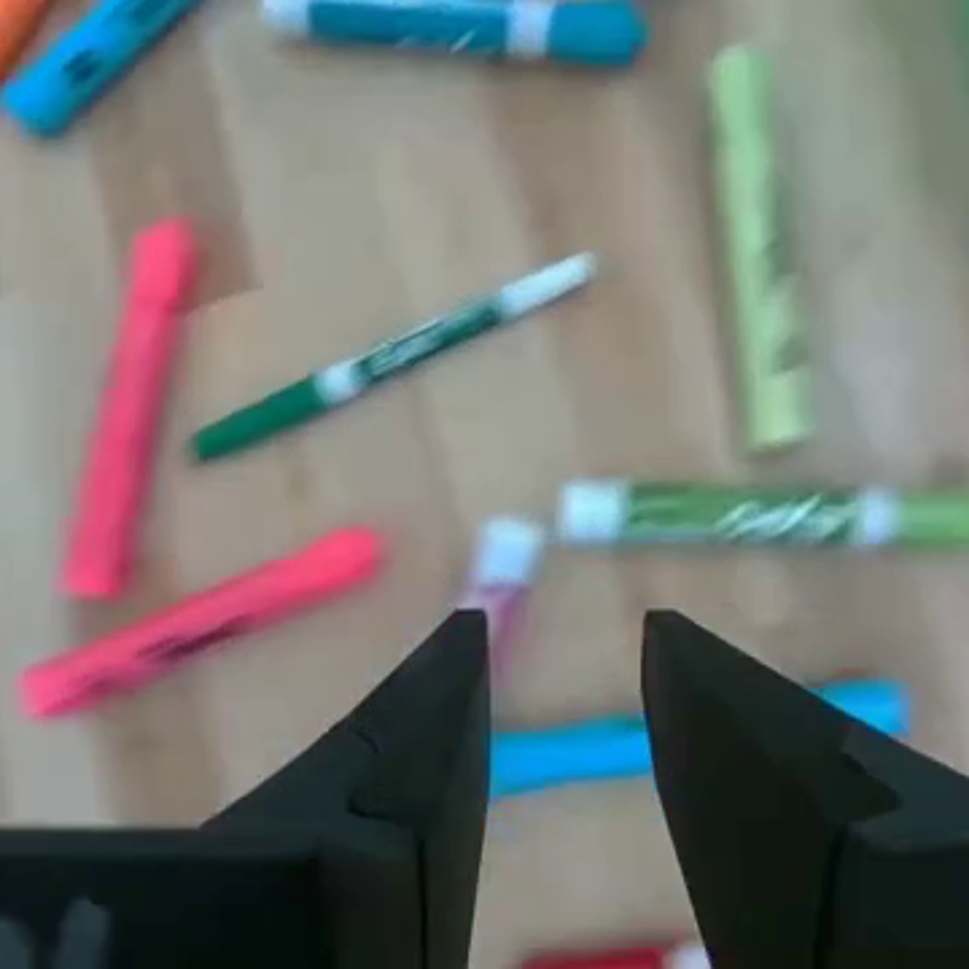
The gripper tips — how far from the blue dry-erase marker seen at x=68, y=76?
A) 52 centimetres
B) 28 centimetres
=> B) 28 centimetres
In order to align with the pink marker seen at x=165, y=251, should the arm translate left or right?
A) left
B) right
=> A) left
vertical offset, wrist-cam image, gripper line to the pink marker seen at x=165, y=251
A) up: 3 centimetres
B) down: 3 centimetres
=> A) up: 3 centimetres
